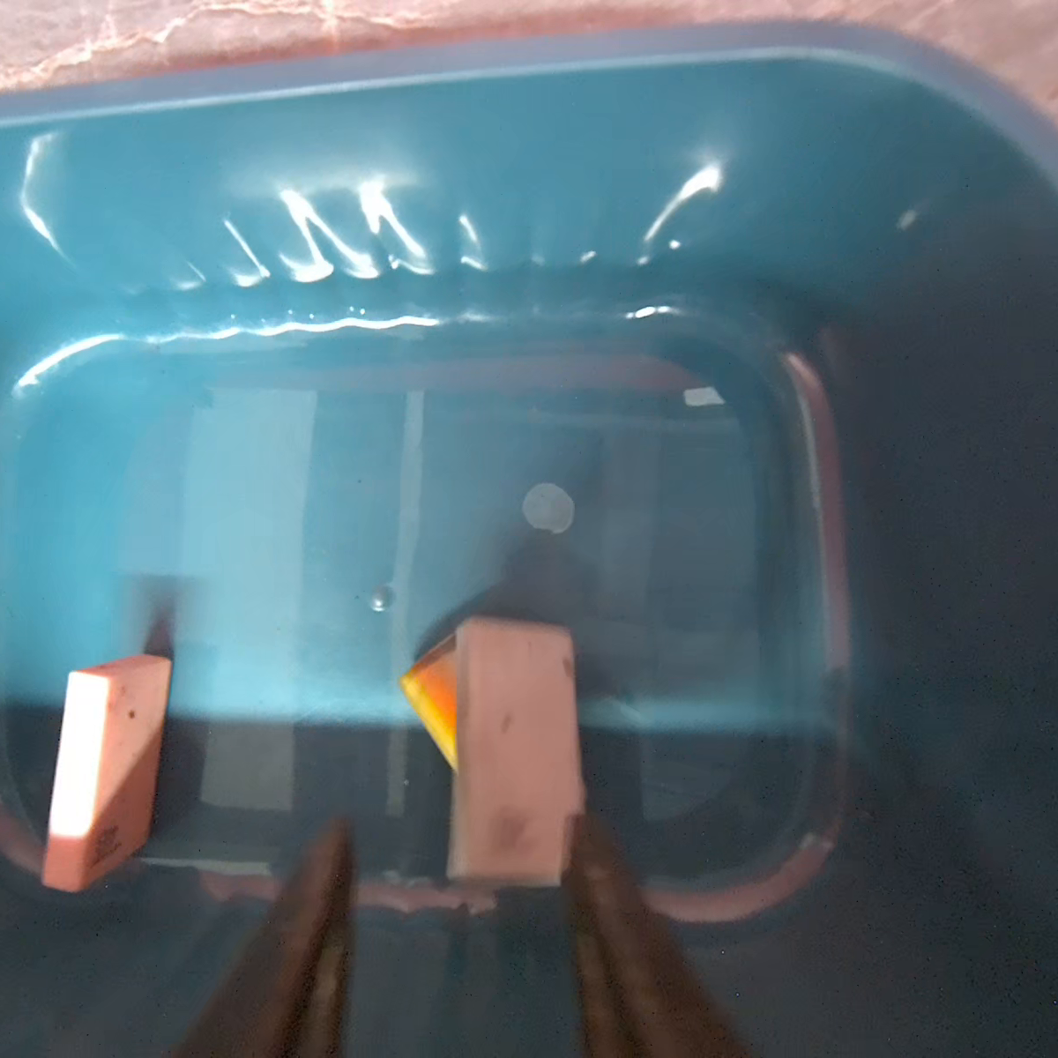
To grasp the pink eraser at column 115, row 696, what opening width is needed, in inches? 0.9 in or so.
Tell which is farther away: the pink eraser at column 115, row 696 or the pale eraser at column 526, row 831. The pink eraser is the farther one.
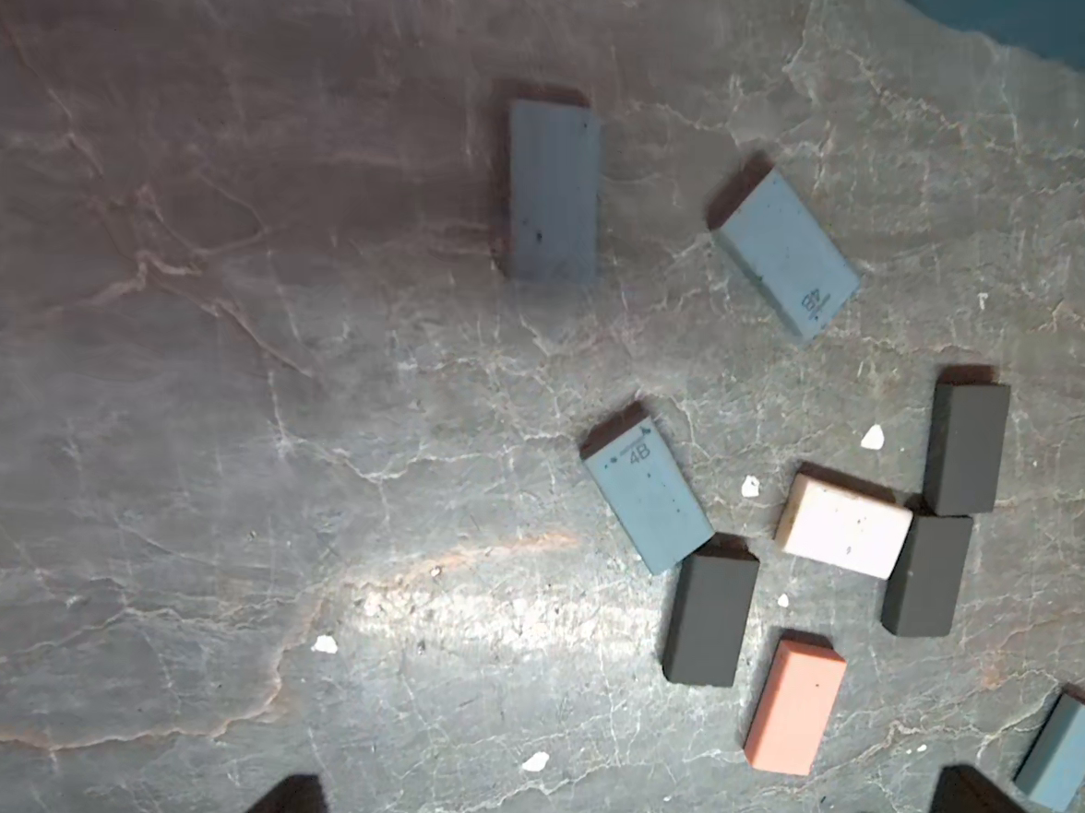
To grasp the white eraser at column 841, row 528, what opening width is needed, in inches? 1.0 in or so.
